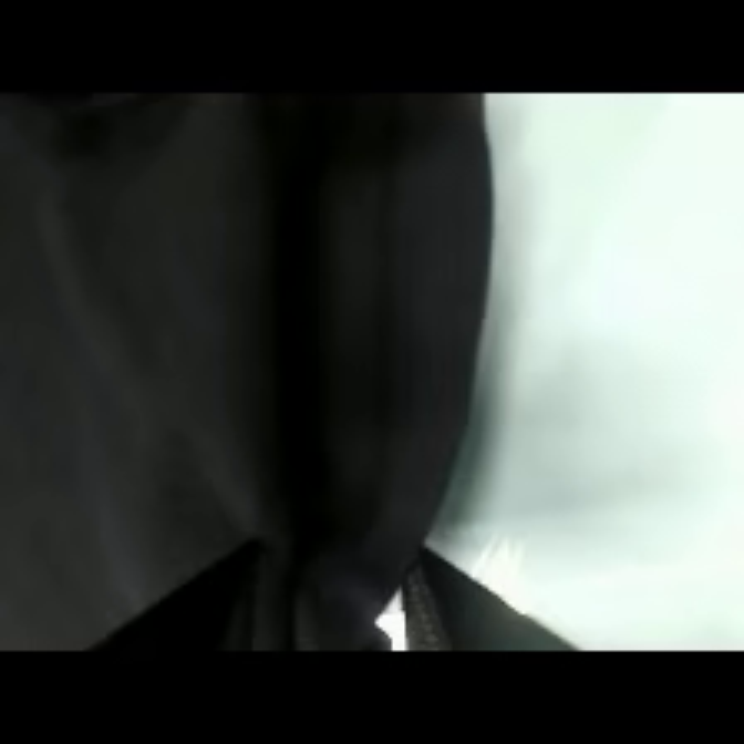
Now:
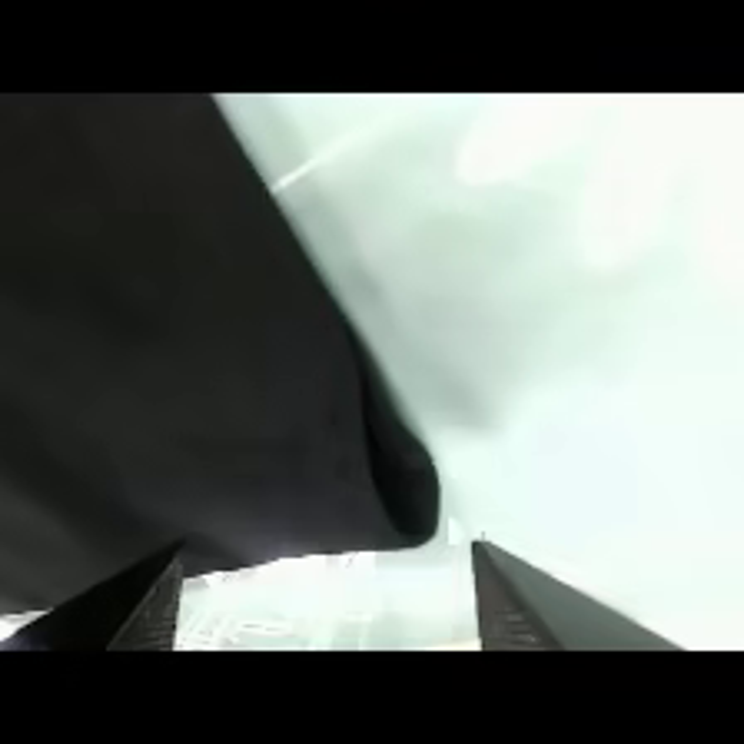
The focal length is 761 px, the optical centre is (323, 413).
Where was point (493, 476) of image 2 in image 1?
out of view
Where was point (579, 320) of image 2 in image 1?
out of view
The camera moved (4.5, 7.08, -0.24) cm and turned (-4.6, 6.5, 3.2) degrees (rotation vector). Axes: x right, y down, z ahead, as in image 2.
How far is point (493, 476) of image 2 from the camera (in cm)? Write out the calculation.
Same point in image 1: out of view, so can't triangulate
Depth ≈ 20.5 cm
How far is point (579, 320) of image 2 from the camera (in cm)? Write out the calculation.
Same point in image 1: out of view, so can't triangulate
Depth ≈ 17.0 cm
